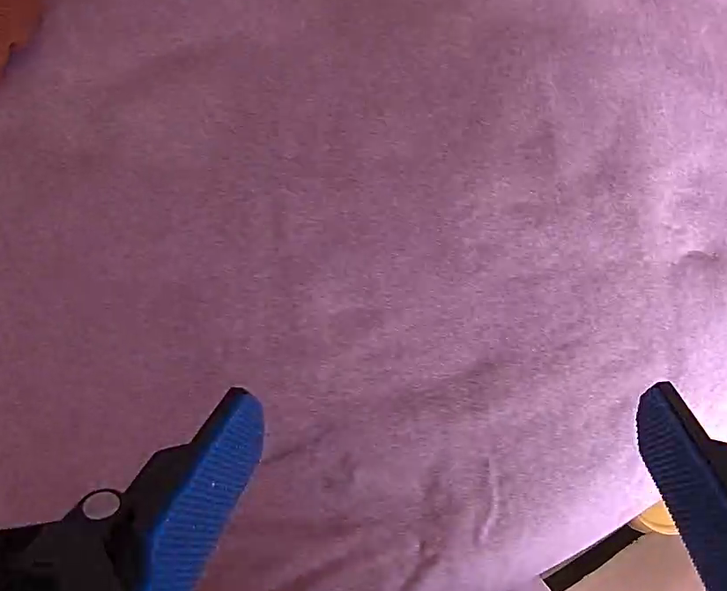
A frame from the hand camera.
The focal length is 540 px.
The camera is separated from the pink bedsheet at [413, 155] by 22.6 centimeters.
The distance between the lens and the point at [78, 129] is 20.2 centimeters.
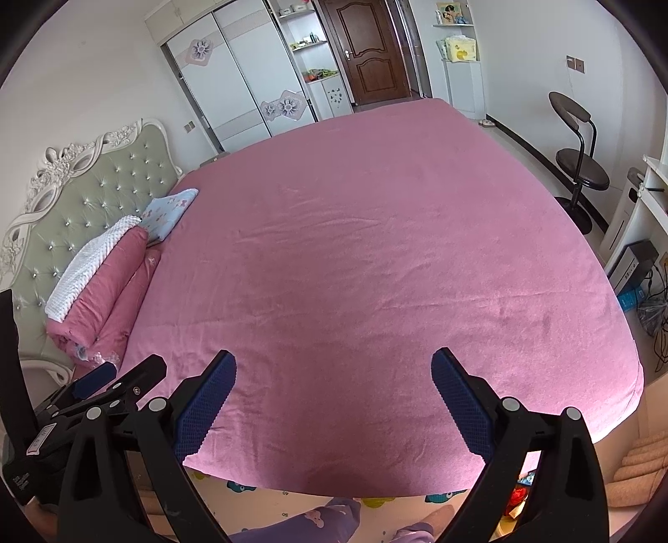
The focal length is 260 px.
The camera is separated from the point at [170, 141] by 174.2 centimeters.
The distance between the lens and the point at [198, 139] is 214.0 centimeters.
